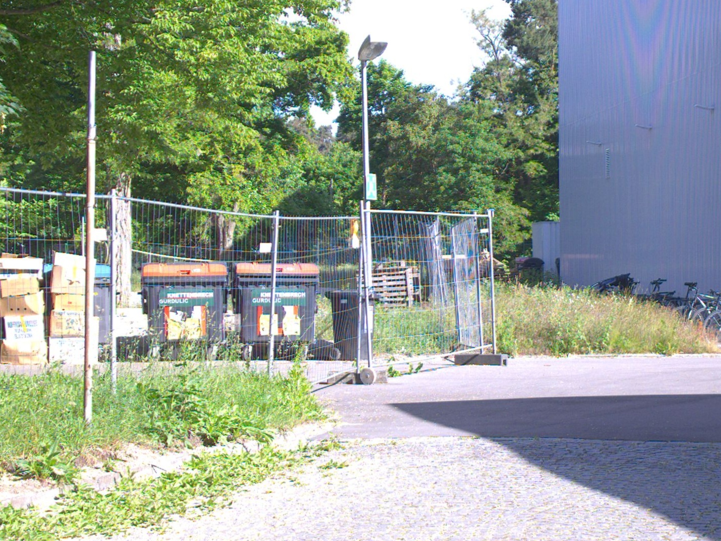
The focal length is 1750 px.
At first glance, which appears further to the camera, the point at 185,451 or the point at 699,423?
the point at 699,423

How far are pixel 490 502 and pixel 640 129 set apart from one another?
55.6m

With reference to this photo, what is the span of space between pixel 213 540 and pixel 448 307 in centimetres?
2396

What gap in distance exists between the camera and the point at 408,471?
40.6 feet

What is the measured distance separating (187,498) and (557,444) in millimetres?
3794

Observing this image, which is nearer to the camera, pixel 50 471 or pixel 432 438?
pixel 50 471

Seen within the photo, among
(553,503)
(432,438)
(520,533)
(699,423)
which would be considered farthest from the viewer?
(699,423)

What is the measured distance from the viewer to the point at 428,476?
1203 cm

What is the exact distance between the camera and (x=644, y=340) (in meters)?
27.2

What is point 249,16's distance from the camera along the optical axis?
897 inches

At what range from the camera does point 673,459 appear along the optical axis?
13.0 meters

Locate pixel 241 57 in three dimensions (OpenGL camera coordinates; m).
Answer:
(-1.70, 3.01, -24.99)

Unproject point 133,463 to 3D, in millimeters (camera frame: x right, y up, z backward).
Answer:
(-1613, -1360, -12462)

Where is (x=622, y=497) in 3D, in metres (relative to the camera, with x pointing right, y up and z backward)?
(1.64, -1.41, -10.93)

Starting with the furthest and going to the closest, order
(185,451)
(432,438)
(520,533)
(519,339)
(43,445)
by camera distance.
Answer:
(519,339), (432,438), (185,451), (43,445), (520,533)

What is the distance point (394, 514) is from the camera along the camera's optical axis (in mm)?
10235

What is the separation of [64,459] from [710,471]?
4459mm

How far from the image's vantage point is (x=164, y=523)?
32.5ft

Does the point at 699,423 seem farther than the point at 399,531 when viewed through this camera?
Yes

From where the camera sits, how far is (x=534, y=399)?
60.1ft

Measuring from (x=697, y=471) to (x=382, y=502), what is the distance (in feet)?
8.91

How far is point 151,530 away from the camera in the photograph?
984 centimetres

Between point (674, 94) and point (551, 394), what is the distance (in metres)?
42.8
